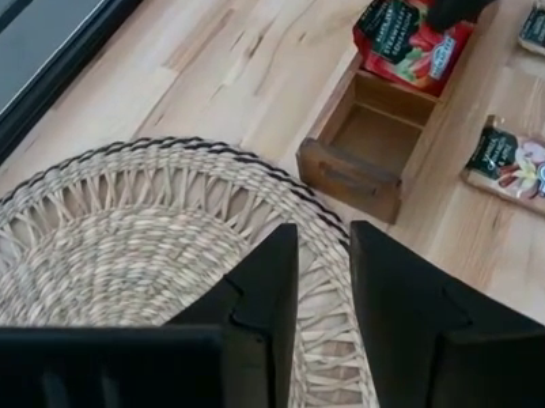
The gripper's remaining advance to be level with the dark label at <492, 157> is 9 inches.
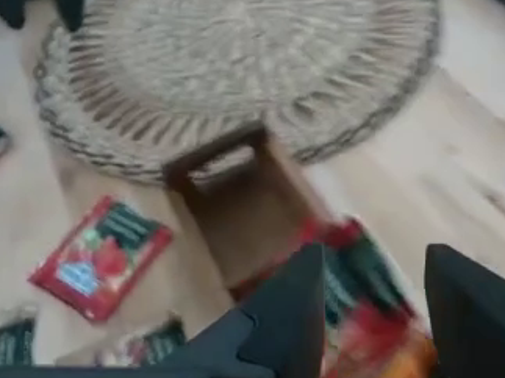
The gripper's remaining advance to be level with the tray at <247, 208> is 9 inches.
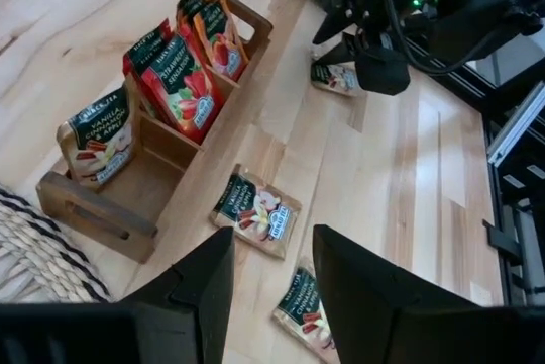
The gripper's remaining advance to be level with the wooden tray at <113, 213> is 3 inches.
